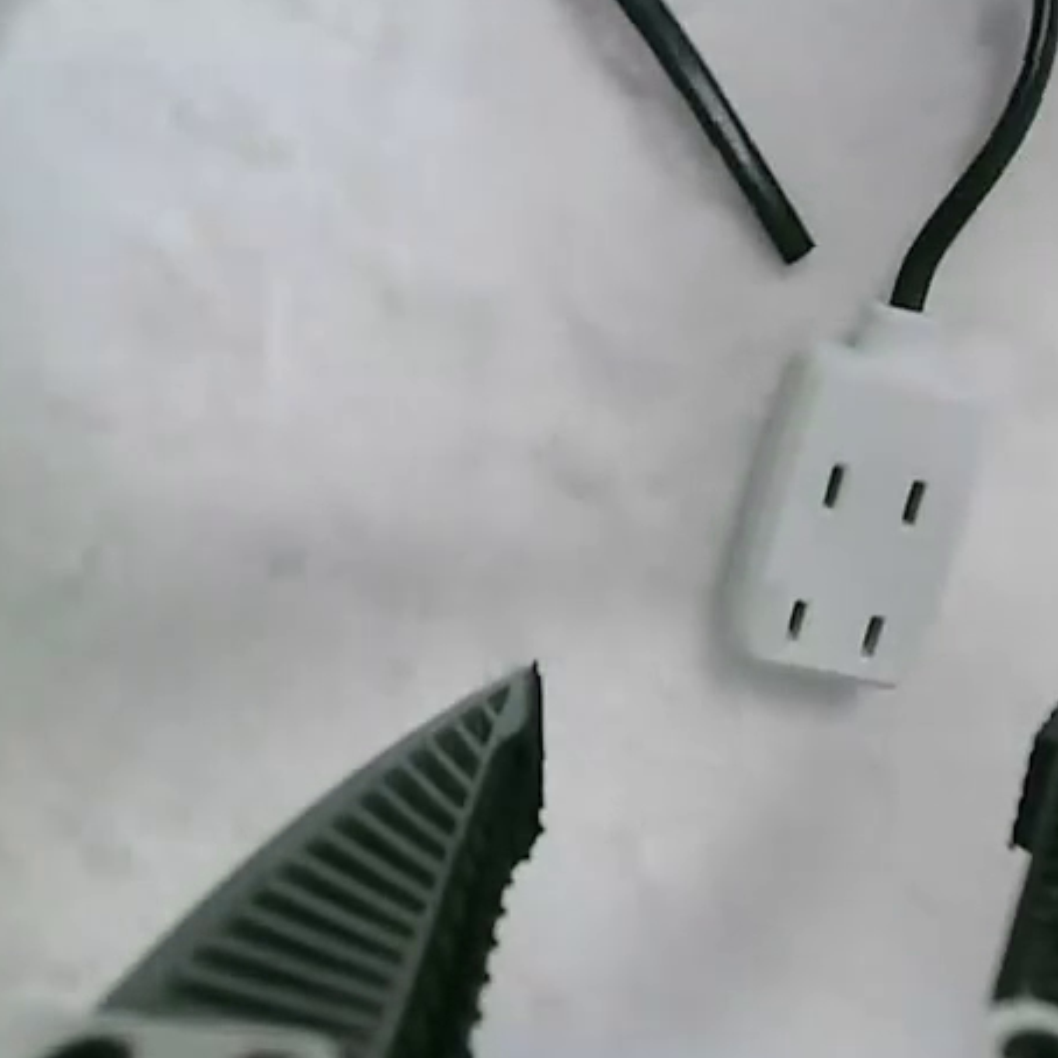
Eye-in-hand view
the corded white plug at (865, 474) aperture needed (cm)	3.3
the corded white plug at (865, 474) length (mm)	60
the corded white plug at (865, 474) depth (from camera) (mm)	161
